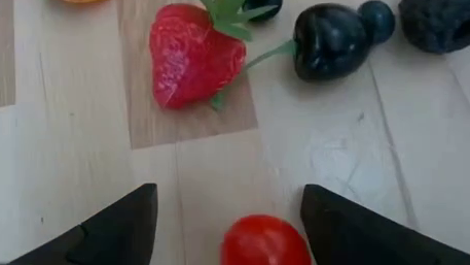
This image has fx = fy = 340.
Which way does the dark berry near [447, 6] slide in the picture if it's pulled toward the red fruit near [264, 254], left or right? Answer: left
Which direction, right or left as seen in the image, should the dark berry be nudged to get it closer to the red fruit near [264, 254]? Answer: left
